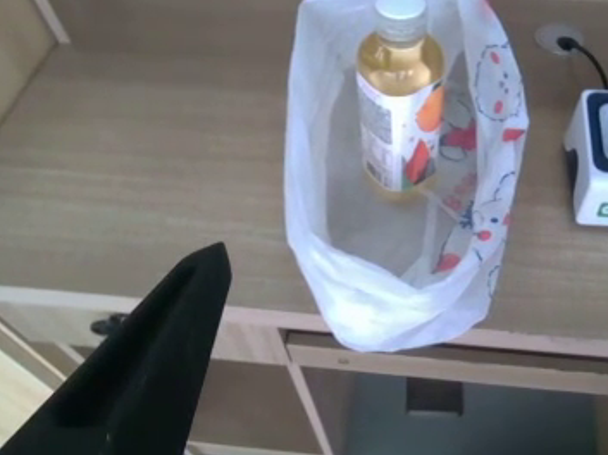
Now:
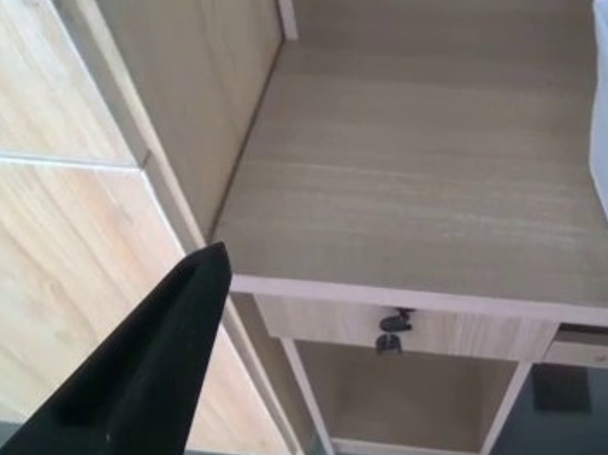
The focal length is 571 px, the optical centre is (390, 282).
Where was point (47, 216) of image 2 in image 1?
out of view
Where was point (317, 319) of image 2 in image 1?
[57, 324]
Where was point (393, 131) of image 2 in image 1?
[134, 135]
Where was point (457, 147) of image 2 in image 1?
[192, 150]
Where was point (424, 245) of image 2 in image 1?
[126, 248]
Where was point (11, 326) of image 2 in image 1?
out of view
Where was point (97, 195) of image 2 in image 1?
out of view
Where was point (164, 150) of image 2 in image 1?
out of view
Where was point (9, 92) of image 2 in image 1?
out of view
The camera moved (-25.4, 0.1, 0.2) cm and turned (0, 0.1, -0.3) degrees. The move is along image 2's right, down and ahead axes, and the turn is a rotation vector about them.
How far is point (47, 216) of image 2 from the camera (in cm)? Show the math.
In image 1: out of view, so can't triangulate
Depth ≈ 44.8 cm
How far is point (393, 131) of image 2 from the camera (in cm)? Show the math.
In image 1: (134, 135)
Lens distortion: small
With the camera's turn undone = (134, 135) rotated by (0, -0.1, 0.3) degrees = (134, 134)
Disparity in x = 134 - 393 = -259 px
Pixels from centre = 134 - 390 = -256 px
Depth = (focal length · move right - pixels from centre · move ahead) / disparity = (571 · (-25.4) - (-256) · 0.2) / (-259) = (-14503.4 - (-51.2)) / (-259) = -14452.2 / (-259) = 55.8 cm
